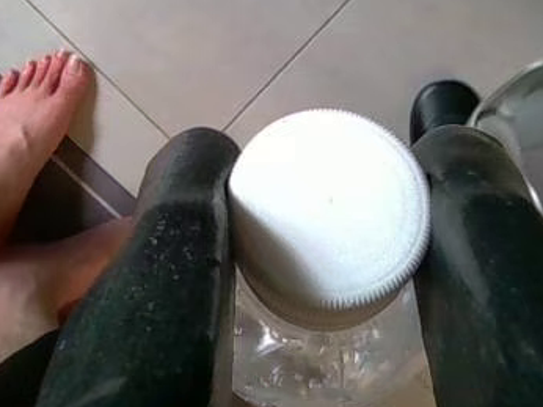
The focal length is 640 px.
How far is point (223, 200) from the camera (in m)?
0.079
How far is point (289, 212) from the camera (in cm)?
8.1
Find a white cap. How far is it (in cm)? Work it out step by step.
Pixel: (330, 208)
Edge pixels: (321, 111), (341, 327)
Span in pixels = √((341 − 321)² + (327 − 111)²) = 217 px
Physical span ≈ 2.8 cm
Distance from the camera = focal length × physical span ÷ span in pixels = 640 × 2.8 ÷ 217 = 8.3 cm
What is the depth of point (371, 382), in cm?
11.7
